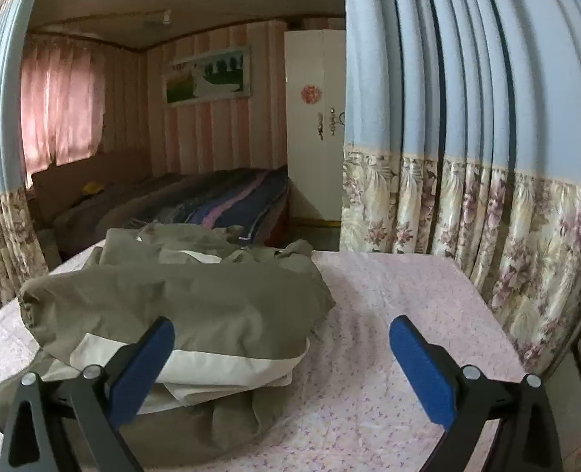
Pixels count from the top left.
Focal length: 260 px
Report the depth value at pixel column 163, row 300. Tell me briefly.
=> The camera sees pixel column 163, row 300 at a depth of 22.9 centimeters.
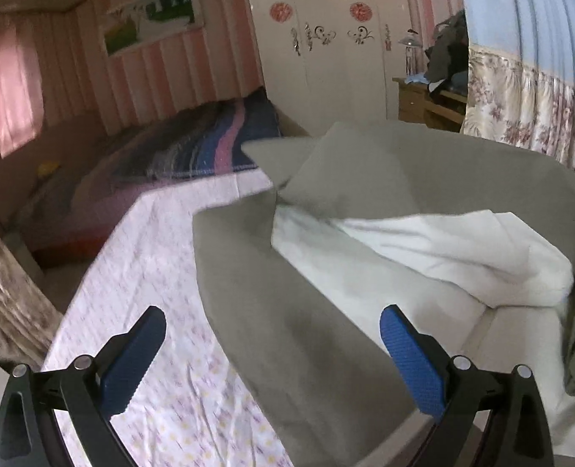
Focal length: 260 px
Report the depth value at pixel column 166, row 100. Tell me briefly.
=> The camera sees pixel column 166, row 100 at a depth of 259.4 centimeters.
